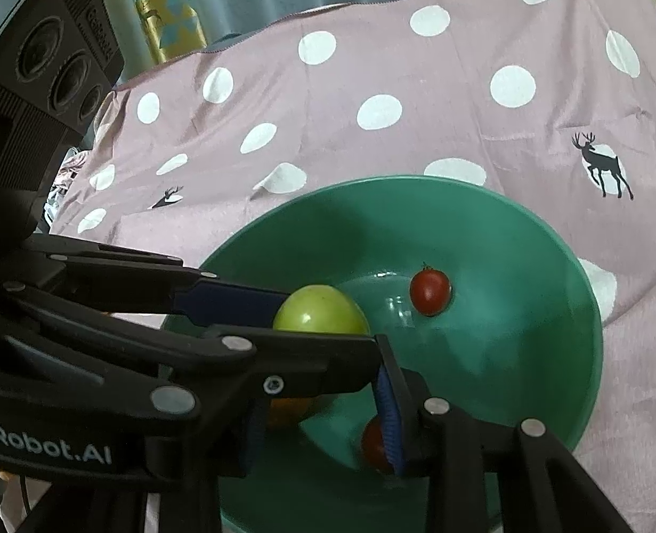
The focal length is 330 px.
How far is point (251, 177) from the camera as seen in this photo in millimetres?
425

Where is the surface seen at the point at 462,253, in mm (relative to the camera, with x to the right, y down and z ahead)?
(86, -8, 197)

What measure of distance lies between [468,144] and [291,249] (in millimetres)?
276

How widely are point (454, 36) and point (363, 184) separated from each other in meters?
0.387

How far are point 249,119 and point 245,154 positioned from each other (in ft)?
0.313

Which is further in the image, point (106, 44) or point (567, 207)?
point (567, 207)

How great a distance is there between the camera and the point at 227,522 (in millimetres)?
79

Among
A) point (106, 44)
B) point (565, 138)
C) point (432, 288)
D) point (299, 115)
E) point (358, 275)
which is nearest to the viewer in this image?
point (106, 44)

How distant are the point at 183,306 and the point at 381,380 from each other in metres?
0.076

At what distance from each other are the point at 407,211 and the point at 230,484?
7.28 inches

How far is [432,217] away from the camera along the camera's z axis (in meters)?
0.200

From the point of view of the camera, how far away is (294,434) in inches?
6.58

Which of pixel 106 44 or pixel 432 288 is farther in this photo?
pixel 432 288

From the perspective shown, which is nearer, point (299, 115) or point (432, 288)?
point (432, 288)

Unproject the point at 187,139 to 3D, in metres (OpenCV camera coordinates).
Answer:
(-0.287, -0.258, 0.587)

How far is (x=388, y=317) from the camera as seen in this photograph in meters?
0.216

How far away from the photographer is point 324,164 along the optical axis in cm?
39.6

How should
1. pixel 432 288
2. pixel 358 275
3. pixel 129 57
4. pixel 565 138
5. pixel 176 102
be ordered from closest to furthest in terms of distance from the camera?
pixel 432 288, pixel 358 275, pixel 565 138, pixel 176 102, pixel 129 57

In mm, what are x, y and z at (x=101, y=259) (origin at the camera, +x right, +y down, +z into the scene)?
(-84, -2, 100)

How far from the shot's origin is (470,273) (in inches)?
7.78

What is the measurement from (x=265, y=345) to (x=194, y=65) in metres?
0.655

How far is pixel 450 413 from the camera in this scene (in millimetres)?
72

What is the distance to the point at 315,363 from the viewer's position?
0.080 metres
